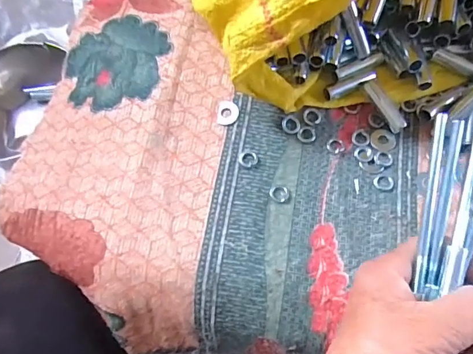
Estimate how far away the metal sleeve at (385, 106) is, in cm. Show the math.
Endpoints: (369, 81), (402, 129)
Actual span ≈ 4.3 cm
Span in pixels = √((402 − 369)² + (129 − 81)²) = 58 px
Focal length ≈ 410 px
Depth = focal length × actual span ÷ span in pixels = 410 × 4.3 ÷ 58 = 30.4 cm
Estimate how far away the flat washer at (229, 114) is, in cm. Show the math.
Endpoints: (227, 100), (227, 125)
Actual span ≈ 1.8 cm
Span in pixels = 125 − 100 = 25 px
Depth = focal length × actual span ÷ span in pixels = 410 × 1.8 ÷ 25 = 29.5 cm
